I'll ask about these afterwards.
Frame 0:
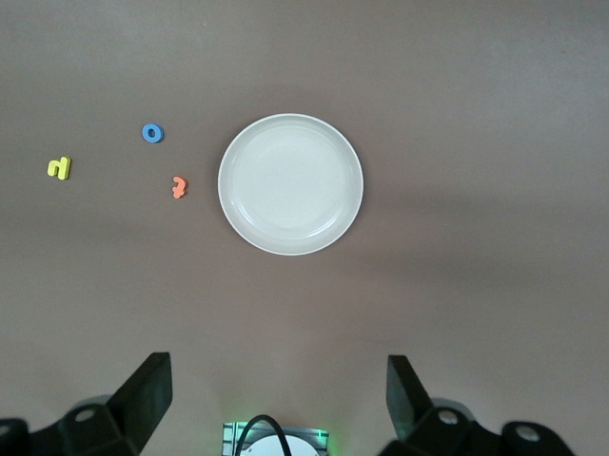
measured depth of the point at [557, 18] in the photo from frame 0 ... 460 millimetres
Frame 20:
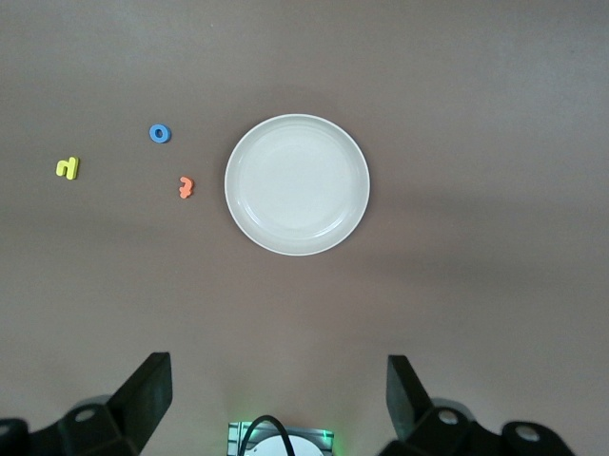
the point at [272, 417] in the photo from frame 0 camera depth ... 673 millimetres
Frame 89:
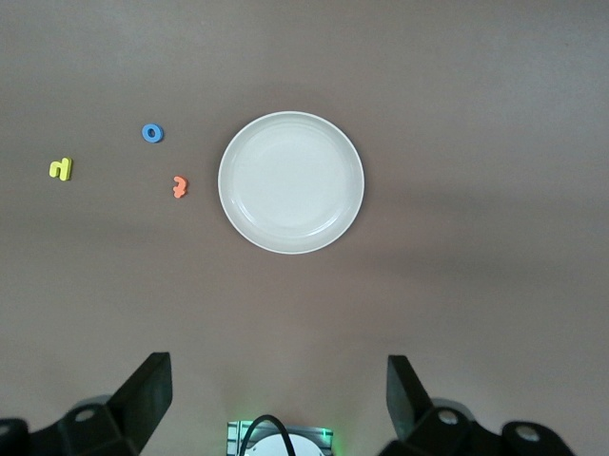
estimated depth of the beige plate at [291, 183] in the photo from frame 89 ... 522 millimetres
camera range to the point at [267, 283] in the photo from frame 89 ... 580 millimetres
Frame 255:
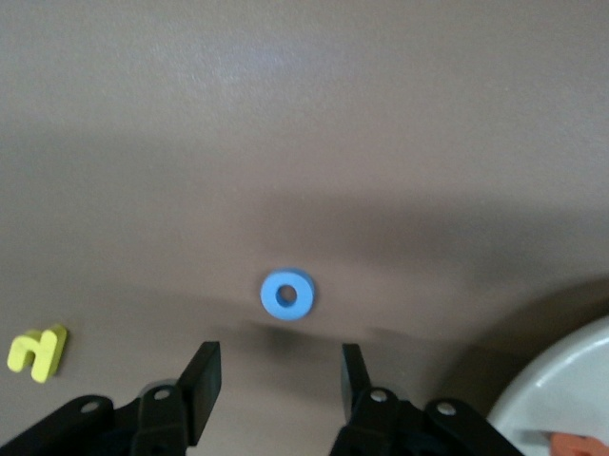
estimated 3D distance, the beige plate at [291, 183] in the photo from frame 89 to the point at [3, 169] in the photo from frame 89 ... 413 millimetres
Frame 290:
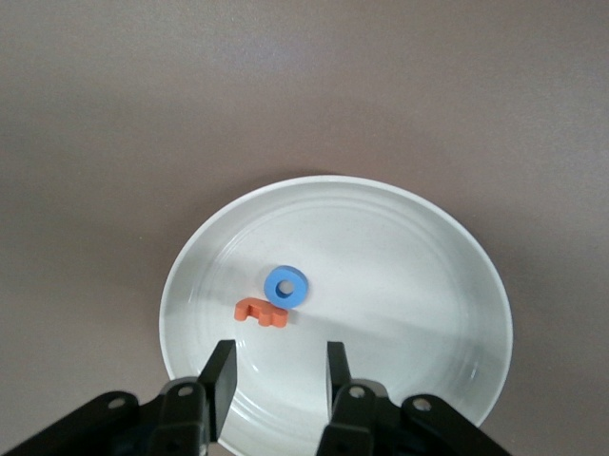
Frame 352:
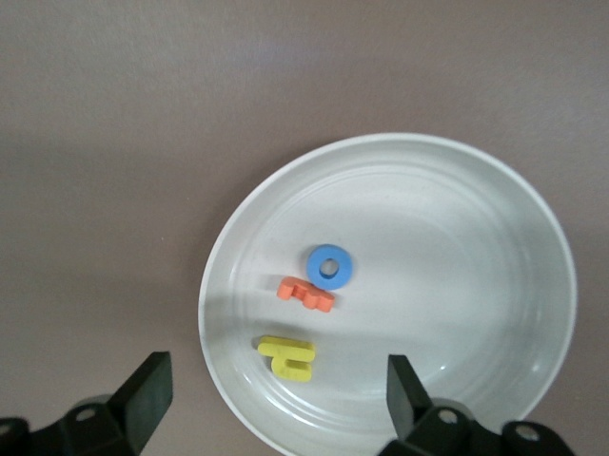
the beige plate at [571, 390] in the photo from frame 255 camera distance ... 173 millimetres
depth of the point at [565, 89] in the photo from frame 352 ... 189 millimetres
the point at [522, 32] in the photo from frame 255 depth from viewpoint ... 149 millimetres
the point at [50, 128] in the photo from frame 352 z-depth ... 196 millimetres
